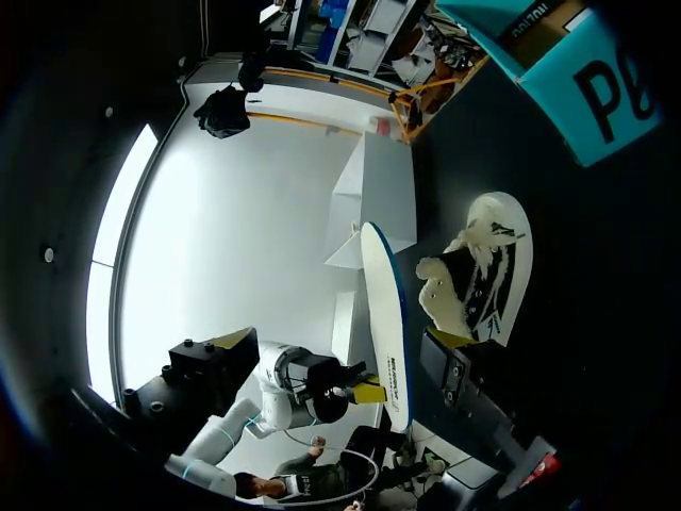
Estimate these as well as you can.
Which object lies further away from the lens, the insole located at (384,319) or the point at (312,117)?
I'd go with the point at (312,117).
The point at (524,274): more than 0.5 metres from the lens or not?
no
Depth to the point at (199,228), please.
Roughly 1.51 metres.
How far is the point at (177,146) from the insole located at (384,319)?
That's roughly 2.40 metres.
